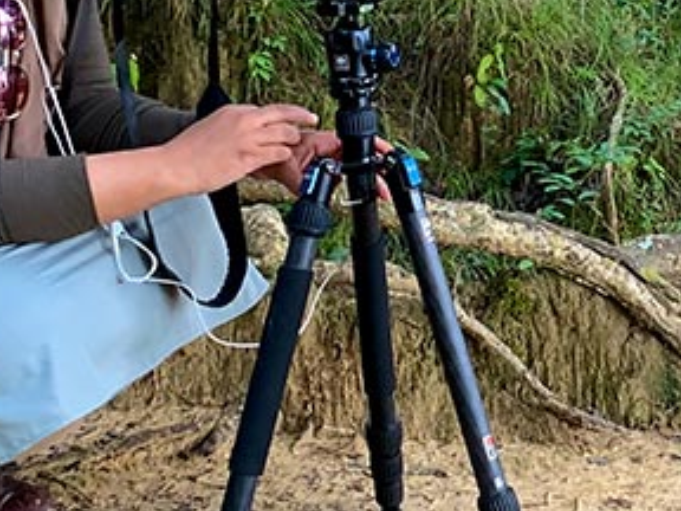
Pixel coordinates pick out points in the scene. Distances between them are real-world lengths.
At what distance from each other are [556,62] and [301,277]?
2800mm

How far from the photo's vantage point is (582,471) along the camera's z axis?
8.92 ft

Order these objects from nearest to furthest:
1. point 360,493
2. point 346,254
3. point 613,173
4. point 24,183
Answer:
point 24,183 < point 360,493 < point 346,254 < point 613,173

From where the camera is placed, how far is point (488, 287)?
120 inches

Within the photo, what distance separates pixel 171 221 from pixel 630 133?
8.76ft

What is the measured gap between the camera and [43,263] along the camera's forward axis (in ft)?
6.19

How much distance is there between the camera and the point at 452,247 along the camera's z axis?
9.68ft

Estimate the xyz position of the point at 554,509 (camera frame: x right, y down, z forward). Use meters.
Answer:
(0.34, 0.41, 2.56)

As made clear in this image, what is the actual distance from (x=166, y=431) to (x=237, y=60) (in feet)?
6.52

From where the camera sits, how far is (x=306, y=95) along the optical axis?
4528 millimetres

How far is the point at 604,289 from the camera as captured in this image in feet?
9.57

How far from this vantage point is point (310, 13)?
14.9 ft

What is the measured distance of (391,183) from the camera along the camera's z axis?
199 cm

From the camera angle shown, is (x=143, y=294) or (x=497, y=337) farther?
(x=497, y=337)

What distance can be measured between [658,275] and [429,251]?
1.29 meters

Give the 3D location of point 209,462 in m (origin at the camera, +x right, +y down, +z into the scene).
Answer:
(-0.23, 0.37, 2.70)

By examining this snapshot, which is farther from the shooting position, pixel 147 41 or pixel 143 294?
pixel 147 41

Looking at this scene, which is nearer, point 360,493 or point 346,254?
point 360,493

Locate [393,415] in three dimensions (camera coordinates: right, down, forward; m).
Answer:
(0.07, 0.23, 2.23)

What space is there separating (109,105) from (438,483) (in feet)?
2.86

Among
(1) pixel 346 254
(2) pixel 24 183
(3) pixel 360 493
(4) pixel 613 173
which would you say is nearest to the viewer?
(2) pixel 24 183

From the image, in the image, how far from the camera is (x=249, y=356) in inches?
114

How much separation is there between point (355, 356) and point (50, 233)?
107 cm
